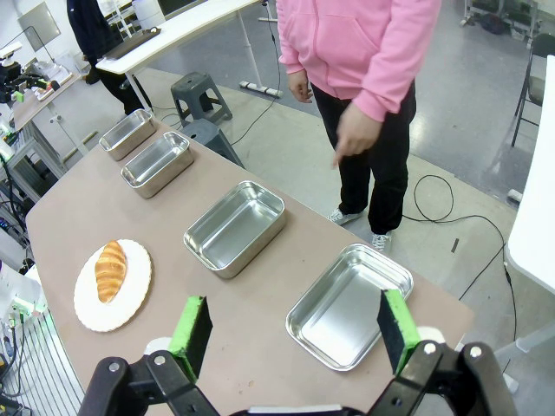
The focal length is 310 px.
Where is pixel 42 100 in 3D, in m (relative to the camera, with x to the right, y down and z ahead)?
(-1.701, -0.835, 1.688)

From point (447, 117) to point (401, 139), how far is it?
4.366 ft

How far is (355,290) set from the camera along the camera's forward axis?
0.497 metres

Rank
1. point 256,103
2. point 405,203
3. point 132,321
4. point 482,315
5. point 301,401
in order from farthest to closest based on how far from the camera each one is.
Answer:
point 256,103 > point 405,203 > point 482,315 > point 132,321 > point 301,401

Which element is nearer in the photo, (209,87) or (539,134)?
(539,134)

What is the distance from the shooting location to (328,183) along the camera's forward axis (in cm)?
185.0

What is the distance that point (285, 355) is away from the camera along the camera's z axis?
46.0 cm

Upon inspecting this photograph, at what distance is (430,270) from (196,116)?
1.994 m

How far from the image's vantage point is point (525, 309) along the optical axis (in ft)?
3.610

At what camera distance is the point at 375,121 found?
0.634m

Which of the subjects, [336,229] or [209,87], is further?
[209,87]

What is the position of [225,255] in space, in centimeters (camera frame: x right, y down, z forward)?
(-10.3, 7.8, 59.8)

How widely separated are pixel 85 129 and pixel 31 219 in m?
2.831

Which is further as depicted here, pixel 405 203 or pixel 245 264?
pixel 405 203

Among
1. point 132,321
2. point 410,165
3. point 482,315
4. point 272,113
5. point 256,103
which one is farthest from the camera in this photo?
point 256,103

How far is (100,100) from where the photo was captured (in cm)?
353.2

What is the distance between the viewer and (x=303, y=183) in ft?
6.225

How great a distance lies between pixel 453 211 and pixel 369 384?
1.392 m

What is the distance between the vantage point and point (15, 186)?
2100 millimetres

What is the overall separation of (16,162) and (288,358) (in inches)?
89.16

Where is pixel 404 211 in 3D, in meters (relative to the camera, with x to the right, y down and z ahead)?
(0.679, -0.018, 1.577)

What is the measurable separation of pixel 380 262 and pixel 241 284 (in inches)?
9.75

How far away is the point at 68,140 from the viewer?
3080mm
